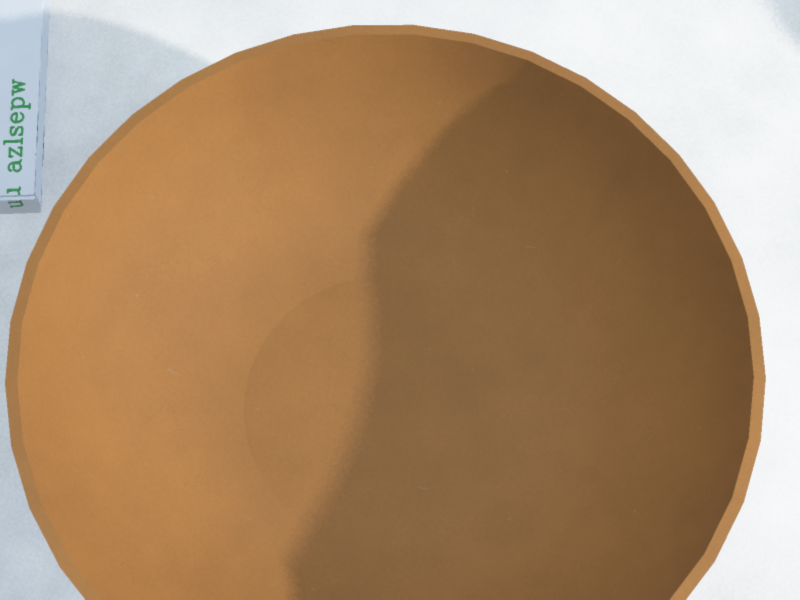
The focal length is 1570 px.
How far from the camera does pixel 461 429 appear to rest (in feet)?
1.406

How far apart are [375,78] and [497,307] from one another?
7.2 centimetres

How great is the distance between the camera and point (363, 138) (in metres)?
0.442

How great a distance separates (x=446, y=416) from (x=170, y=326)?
0.079 metres

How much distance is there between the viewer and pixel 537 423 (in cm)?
42.9

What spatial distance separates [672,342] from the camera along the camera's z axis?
1.366ft

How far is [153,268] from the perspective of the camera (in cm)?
42.8

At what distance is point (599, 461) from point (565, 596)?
1.60 inches

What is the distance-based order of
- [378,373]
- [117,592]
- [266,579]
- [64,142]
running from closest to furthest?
[117,592] → [266,579] → [378,373] → [64,142]

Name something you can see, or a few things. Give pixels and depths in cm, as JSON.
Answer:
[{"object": "bowl", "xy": [385, 338], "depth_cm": 43.8}]

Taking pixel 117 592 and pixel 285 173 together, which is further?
pixel 285 173

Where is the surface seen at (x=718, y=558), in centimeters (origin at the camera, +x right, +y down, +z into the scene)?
(8.5, 6.9, 42.0)

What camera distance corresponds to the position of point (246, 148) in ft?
1.427

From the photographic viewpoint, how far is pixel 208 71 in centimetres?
41.9

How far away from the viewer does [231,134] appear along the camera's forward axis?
16.99 inches

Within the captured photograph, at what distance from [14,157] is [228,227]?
67mm

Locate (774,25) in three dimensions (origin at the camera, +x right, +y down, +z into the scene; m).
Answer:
(0.115, -0.084, 0.483)

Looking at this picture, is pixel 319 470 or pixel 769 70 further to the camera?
pixel 769 70
